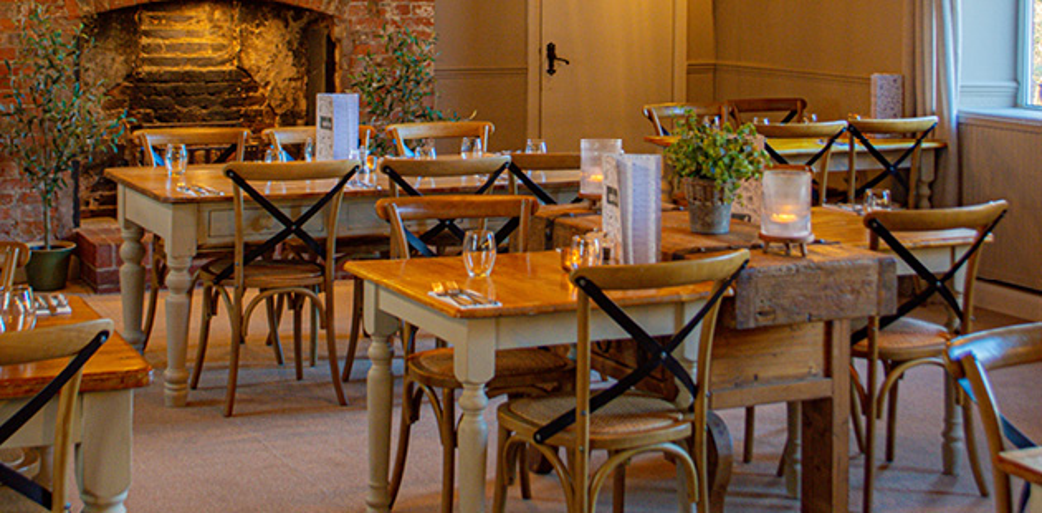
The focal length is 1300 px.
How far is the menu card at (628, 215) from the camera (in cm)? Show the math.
Opposite edges: (632, 153), (631, 264)
True size ≈ 28.3 cm
Size in the image = sqrt((632 - 631)^2 + (264 - 153)^2) = 111 px
Distance from the camera = focal length * true size / size in the image = 1300 * 28.3 / 111 = 331.4 cm
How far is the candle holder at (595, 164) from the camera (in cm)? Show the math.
Opposite edges: (599, 138), (599, 197)
True size ≈ 19.0 cm
Size in the image = 197 - 138 = 59 px
Distance from the camera = focal length * true size / size in the image = 1300 * 19.0 / 59 = 418.6 cm
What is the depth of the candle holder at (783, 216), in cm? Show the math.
Opposite edges: (789, 164), (787, 254)
True size ≈ 23.0 cm
Size in the image = sqrt((789 - 787)^2 + (254 - 164)^2) = 90 px
Distance from the camera = focal length * true size / size in the image = 1300 * 23.0 / 90 = 332.2 cm
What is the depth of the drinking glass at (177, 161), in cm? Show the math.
Opposite edges: (176, 144), (176, 175)
True size ≈ 12.9 cm
Size in the image = 175 - 144 = 31 px
Distance from the camera = focal length * true size / size in the image = 1300 * 12.9 / 31 = 541.0 cm
